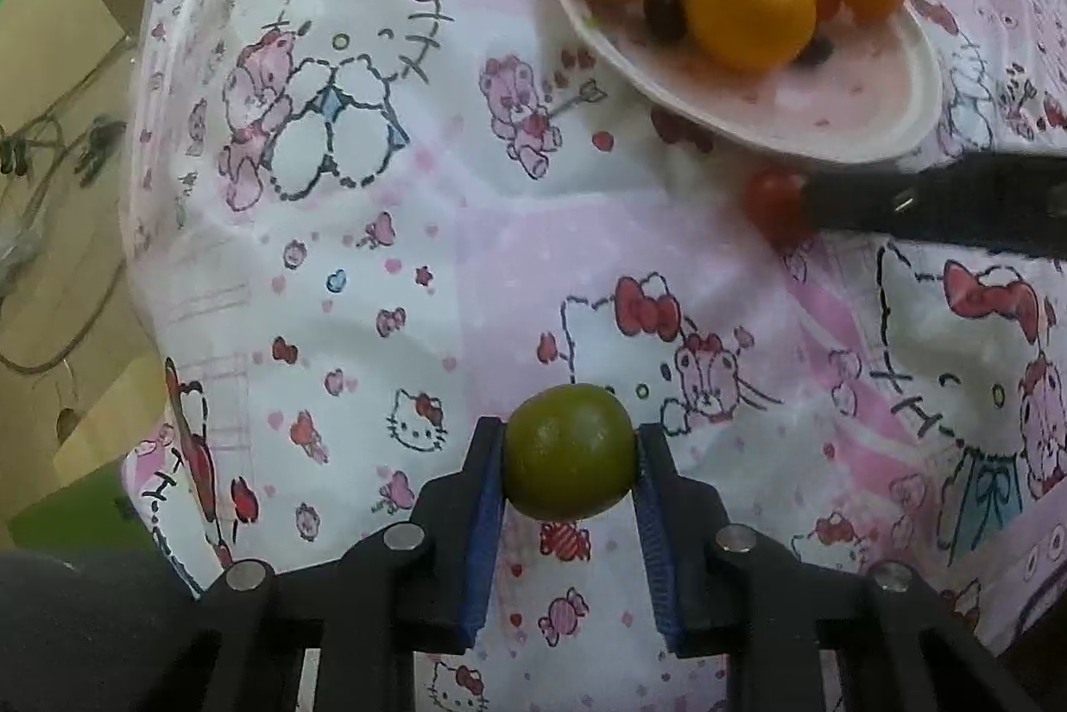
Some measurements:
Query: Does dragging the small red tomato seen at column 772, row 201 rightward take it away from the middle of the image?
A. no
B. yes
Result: B. yes
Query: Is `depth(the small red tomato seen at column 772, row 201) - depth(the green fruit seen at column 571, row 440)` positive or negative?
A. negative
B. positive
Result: B. positive
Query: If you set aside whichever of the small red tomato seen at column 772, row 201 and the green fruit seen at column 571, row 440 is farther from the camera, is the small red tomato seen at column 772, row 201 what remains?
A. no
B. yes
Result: A. no
